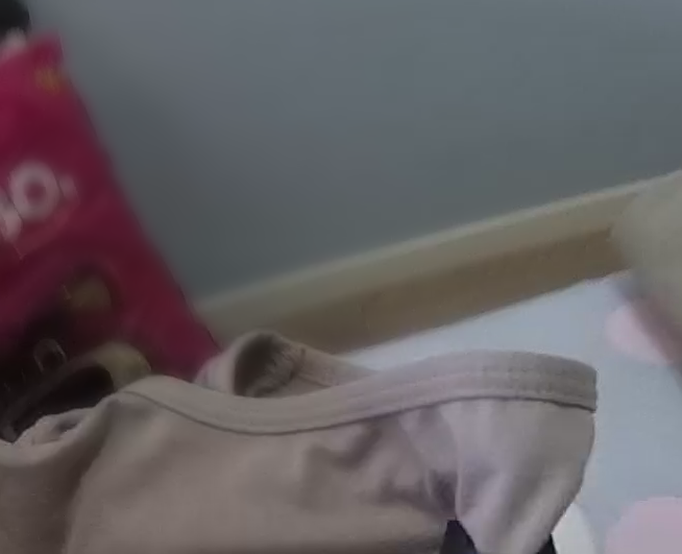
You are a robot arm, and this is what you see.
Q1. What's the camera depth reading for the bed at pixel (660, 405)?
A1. approx. 1.4 ft

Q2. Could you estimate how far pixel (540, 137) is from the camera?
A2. approx. 4.7 ft

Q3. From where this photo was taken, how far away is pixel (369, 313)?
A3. approx. 5.2 ft

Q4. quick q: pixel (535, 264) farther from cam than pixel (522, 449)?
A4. yep

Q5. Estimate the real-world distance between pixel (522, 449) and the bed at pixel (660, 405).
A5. approx. 1.1 ft

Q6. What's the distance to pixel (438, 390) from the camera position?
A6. approx. 0.5 ft

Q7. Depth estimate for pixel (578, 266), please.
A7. approx. 4.9 ft

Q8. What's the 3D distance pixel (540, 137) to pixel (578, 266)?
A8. approx. 0.9 ft

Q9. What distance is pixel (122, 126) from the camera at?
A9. approx. 4.5 ft

